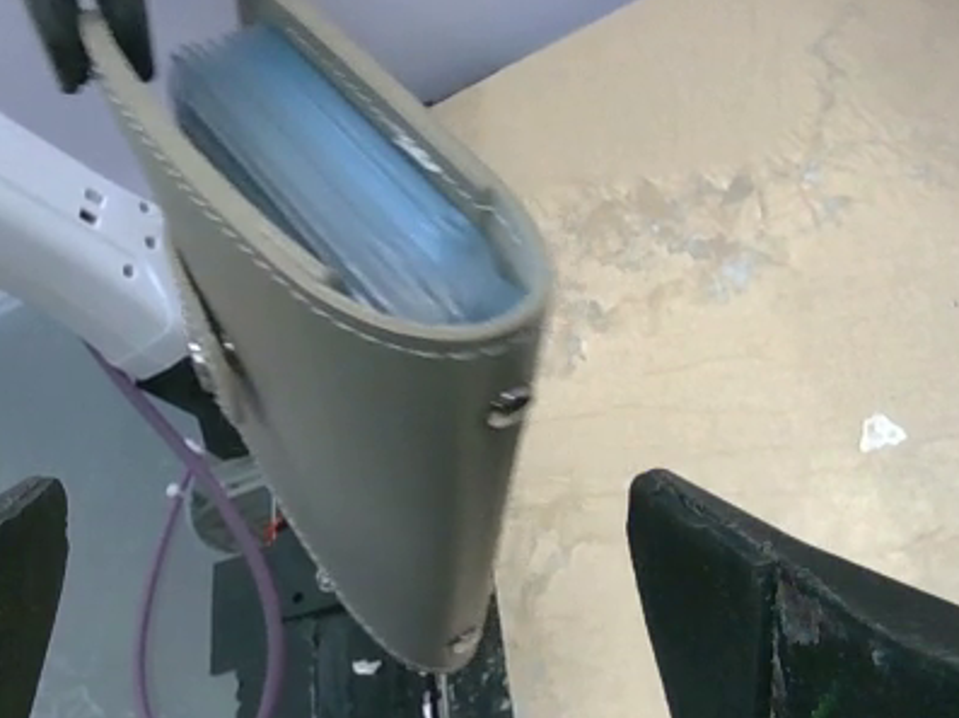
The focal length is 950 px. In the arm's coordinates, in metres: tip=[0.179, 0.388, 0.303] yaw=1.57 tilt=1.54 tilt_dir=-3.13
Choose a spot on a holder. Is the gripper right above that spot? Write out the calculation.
Holder: at (373, 337)
Going straight down, the gripper lands at: (344, 485)
Offset right in the picture ≈ 0.028 m
Offset up in the picture ≈ -0.009 m, ignoring height (the point only appears above the landing spot because of the viewpoint)
Picture right, in the arm's axes = (cos(yaw), sin(yaw)) = (cos(1.57), sin(1.57)) = (0.001, 1.000)
Picture up, in the arm's axes = (-sin(yaw), cos(yaw)) = (-1.000, 0.001)
Move = offset right × picture right + offset up × picture up = 0.028 × (0.001, 1.000) + (-0.009) × (-1.000, 0.001) = (0.009, 0.028) m
Target = tip + move = (0.179, 0.388) + (0.009, 0.028) = (0.188, 0.416) m
Length of the move = √(0.009² + 0.028²) = 0.029 m
Lined up (within 0.02 m)? 0.029 ≥ 0.02, so no
